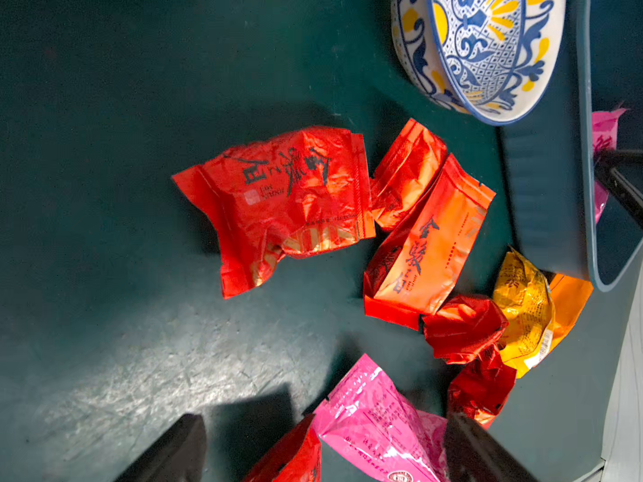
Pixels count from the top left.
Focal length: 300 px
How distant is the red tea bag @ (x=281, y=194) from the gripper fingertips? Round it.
around 9 cm
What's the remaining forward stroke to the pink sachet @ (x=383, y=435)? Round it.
around 6 cm
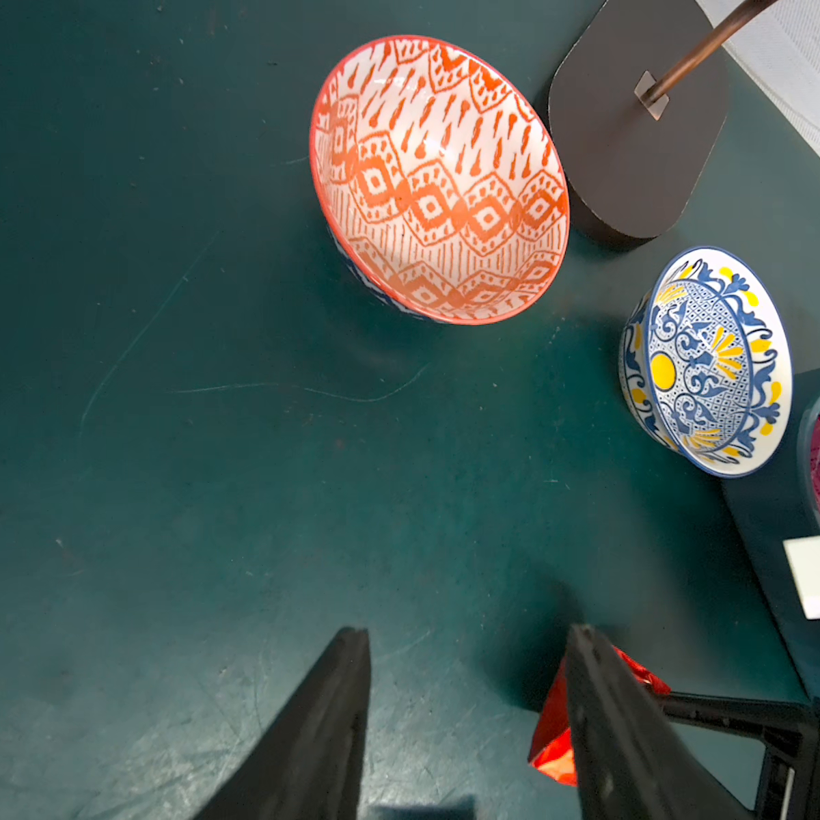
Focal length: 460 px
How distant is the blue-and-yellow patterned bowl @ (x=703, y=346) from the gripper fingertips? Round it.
around 25 cm
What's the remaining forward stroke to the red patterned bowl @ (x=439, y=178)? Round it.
around 18 cm
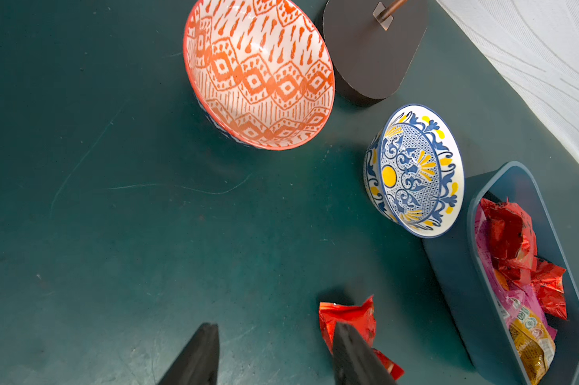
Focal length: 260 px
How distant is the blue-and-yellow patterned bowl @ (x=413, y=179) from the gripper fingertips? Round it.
around 24 cm
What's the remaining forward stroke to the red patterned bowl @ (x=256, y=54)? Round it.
around 18 cm
